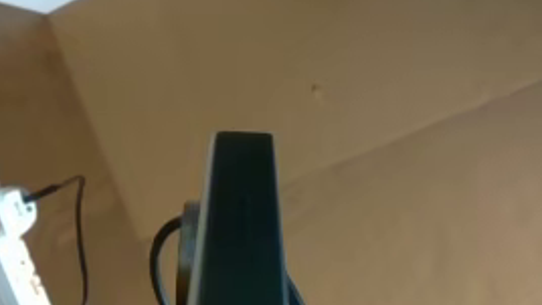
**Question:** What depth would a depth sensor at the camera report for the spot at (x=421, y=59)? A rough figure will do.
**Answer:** roughly 98 centimeters

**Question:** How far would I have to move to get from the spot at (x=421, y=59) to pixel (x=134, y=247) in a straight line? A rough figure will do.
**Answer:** roughly 53 centimeters

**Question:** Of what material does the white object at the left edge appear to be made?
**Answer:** Plastic

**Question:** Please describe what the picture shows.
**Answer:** The picture shows a dark, narrow object in the lower centre with a black cable beside it, a white object with another black cable attached at the left edge, and plain brown surfaces behind them.

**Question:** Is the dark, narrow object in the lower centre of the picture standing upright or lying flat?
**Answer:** Upright

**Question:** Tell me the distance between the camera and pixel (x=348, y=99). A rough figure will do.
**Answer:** roughly 100 centimeters

